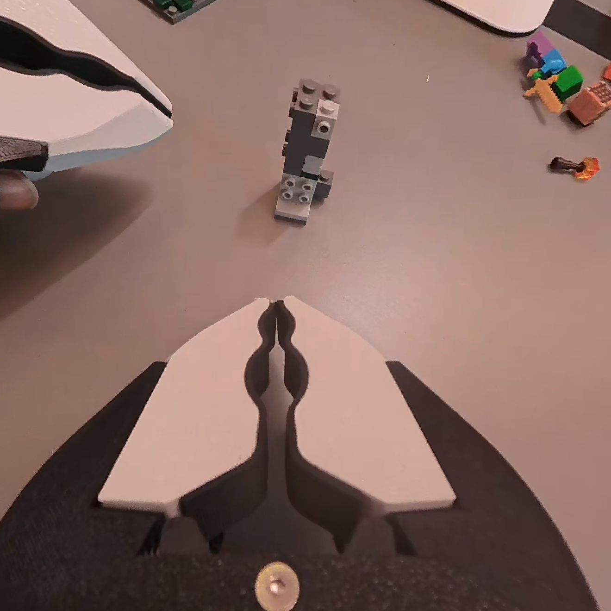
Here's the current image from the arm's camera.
* **distance from camera to point (87, 350):** 144 mm.
* **closer to camera (point (311, 11) vs point (541, 418)):** Point (541, 418).
* **3D dist point (311, 11) to point (27, 379):** 266 mm.
* **point (27, 379) depth from viewpoint:** 136 mm.
* **point (567, 71) z distance from camera:** 245 mm.
* **point (70, 323) depth (from camera):** 147 mm.
